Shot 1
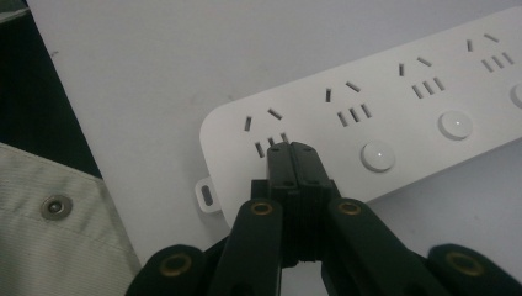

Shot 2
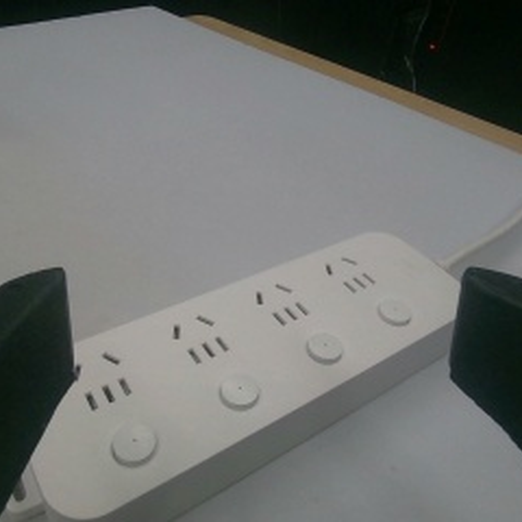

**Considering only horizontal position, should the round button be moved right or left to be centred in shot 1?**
Left.

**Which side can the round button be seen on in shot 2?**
Left.

